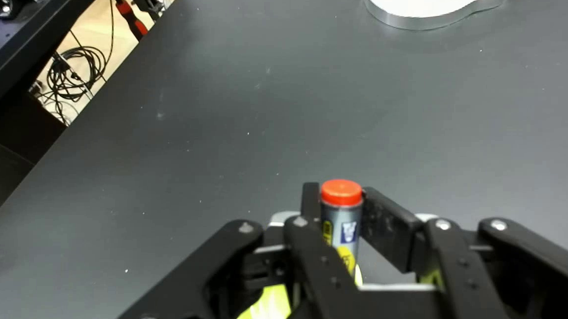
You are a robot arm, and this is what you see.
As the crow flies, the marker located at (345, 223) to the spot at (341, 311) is 7.7 centimeters.
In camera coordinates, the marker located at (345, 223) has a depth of 15.2 centimeters.
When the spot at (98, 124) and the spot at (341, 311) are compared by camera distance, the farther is the spot at (98, 124).
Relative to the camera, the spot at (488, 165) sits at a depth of 33.6 centimeters.
